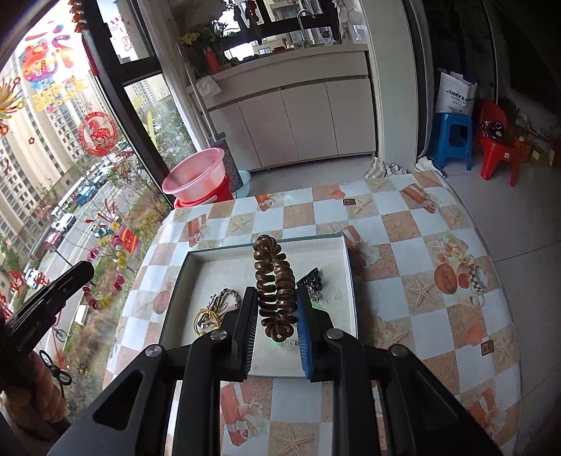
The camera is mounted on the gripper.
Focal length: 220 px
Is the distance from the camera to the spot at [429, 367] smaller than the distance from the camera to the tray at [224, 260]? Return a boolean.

True

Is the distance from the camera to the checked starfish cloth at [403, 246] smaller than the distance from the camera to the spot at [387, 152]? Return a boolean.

True

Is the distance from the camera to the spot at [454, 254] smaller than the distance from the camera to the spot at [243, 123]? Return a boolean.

True

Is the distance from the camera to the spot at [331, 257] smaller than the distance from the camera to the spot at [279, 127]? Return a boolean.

True

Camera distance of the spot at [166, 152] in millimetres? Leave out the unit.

1178

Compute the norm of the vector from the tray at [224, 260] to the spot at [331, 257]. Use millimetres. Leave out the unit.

195

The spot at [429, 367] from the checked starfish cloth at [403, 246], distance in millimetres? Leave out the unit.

200

